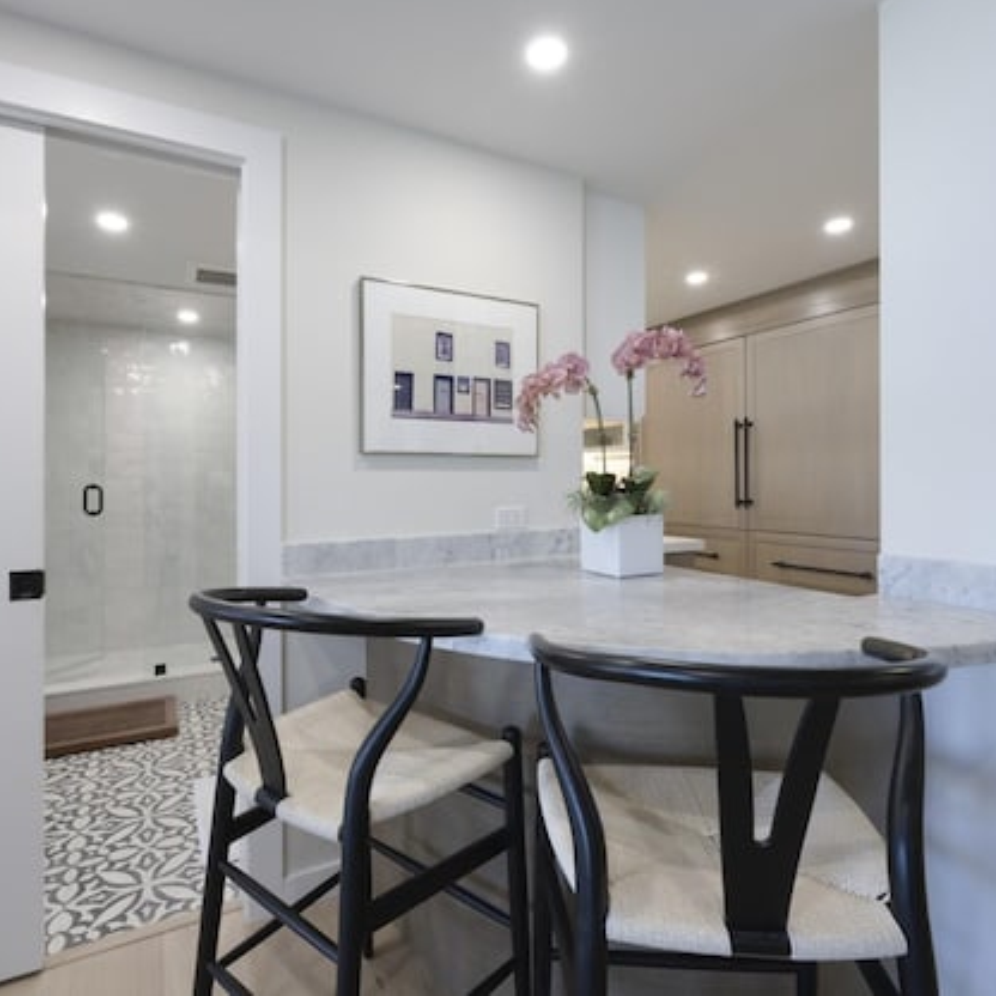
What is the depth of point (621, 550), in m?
1.751
